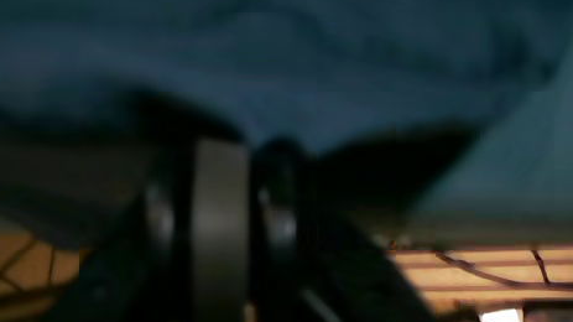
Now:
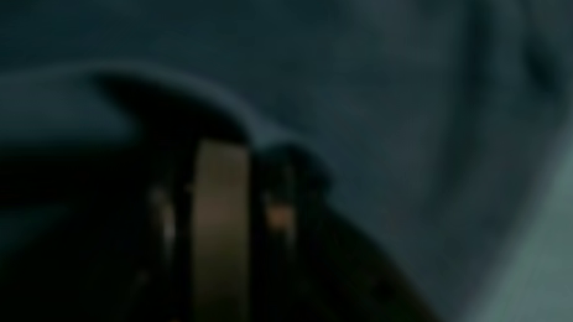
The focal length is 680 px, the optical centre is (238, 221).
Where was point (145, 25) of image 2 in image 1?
out of view
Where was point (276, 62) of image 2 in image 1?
out of view
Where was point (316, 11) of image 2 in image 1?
out of view
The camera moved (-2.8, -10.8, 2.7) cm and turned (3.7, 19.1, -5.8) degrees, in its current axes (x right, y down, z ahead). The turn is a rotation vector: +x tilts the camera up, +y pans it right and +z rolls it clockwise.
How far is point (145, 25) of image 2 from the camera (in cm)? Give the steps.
In image 1: out of view, so can't triangulate
Depth: about 14.9 cm
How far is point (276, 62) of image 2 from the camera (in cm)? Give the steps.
In image 1: out of view, so can't triangulate
Depth: about 15.0 cm
